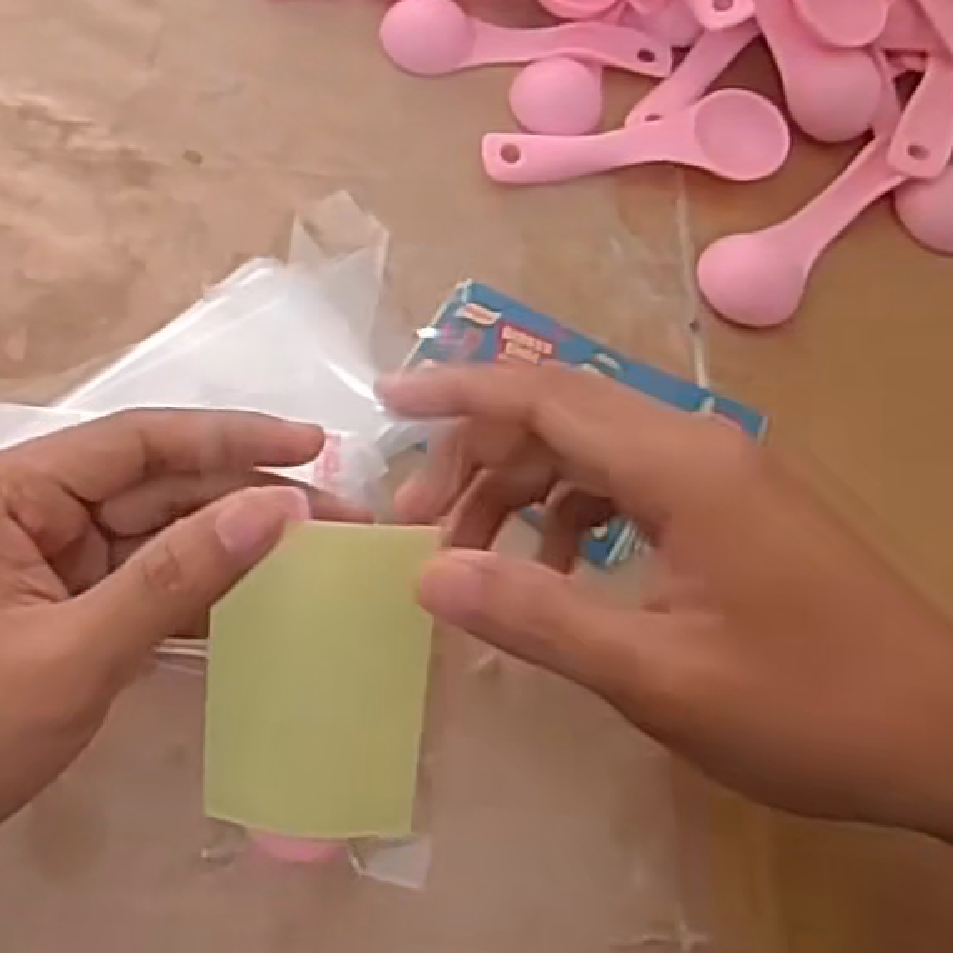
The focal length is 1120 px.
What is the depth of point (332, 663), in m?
0.302
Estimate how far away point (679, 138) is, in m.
0.413
